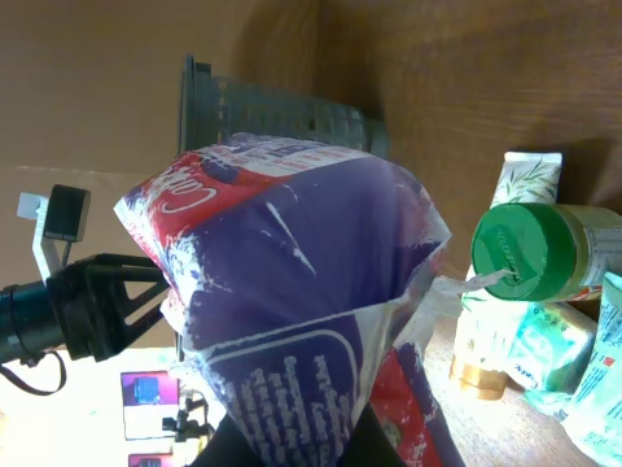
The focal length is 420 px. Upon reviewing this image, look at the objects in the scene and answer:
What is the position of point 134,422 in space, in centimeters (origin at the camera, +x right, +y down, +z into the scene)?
(-104.0, 110.8, 242.4)

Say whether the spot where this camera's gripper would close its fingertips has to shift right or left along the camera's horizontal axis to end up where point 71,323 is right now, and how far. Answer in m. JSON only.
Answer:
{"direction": "left", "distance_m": 0.170}

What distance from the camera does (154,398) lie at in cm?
245.8

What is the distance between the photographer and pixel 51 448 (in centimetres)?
256.5

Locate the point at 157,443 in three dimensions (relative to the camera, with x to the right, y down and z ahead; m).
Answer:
(-0.879, 1.197, 2.365)

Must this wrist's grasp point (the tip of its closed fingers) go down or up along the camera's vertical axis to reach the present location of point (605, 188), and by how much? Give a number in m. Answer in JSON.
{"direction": "up", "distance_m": 0.067}

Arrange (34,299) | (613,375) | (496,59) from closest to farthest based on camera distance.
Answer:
(613,375), (34,299), (496,59)

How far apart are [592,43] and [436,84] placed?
0.196 meters

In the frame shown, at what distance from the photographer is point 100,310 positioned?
0.972 feet

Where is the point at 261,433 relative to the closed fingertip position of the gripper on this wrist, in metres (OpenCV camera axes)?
(-0.004, -0.005, -0.033)

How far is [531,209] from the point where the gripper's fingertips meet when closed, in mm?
231

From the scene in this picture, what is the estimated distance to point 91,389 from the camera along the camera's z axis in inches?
100.92

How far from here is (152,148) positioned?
0.841 metres

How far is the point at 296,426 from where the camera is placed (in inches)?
2.55

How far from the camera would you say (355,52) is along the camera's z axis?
0.714m

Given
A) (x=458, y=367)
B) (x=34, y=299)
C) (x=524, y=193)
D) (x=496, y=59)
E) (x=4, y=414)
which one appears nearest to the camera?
(x=34, y=299)

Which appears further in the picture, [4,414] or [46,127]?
[4,414]

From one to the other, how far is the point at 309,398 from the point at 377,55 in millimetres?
657

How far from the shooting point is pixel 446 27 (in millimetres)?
485

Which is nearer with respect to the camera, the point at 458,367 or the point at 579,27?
the point at 579,27

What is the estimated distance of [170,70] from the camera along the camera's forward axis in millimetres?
818

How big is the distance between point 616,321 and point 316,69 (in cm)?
77.4

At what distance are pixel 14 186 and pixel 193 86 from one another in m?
0.541

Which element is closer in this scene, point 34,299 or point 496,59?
point 34,299

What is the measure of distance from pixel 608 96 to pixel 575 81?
0.107 ft

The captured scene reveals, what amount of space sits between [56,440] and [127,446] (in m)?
0.481

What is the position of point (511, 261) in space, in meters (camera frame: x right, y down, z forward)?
(0.131, 0.018, 0.280)
